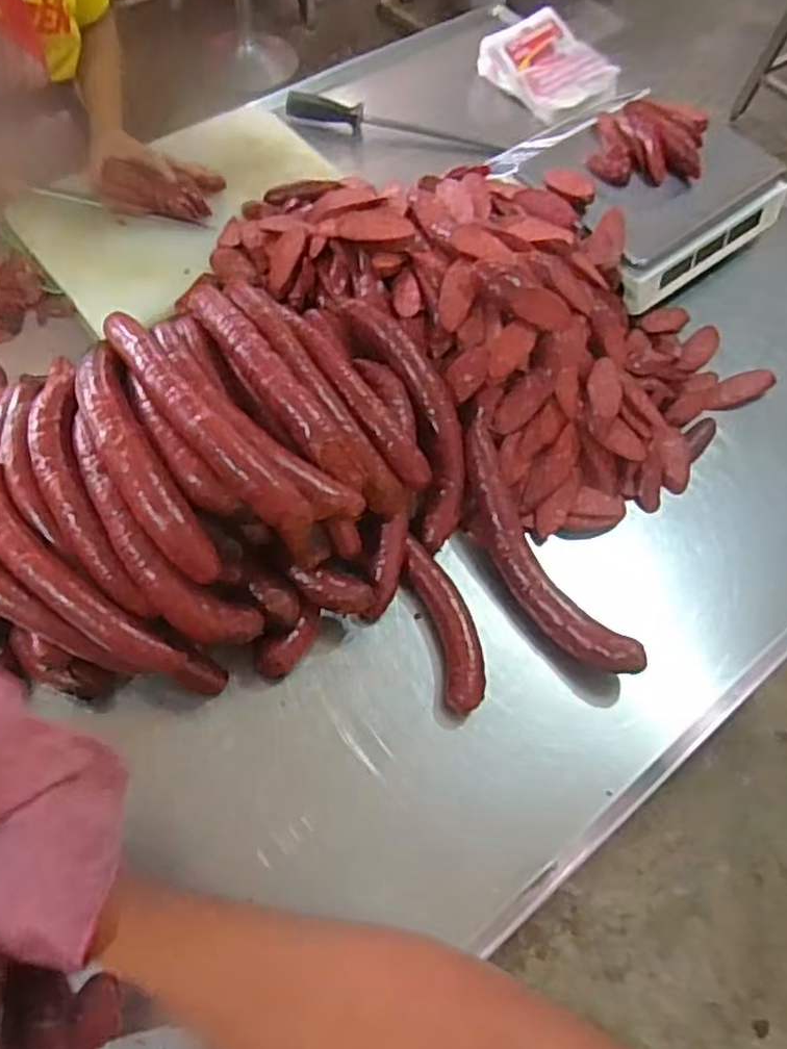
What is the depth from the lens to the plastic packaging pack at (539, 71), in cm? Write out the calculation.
Edge pixels: (476, 62), (619, 72)
Actual size across the line of sight ≈ 24.1 cm
Size in the image = √((619 − 476)² + (72 − 62)²) = 143 px
Focal length ≈ 730 px
Depth = focal length × actual size / size in the image = 730 × 24.1 / 143 = 123.0 cm
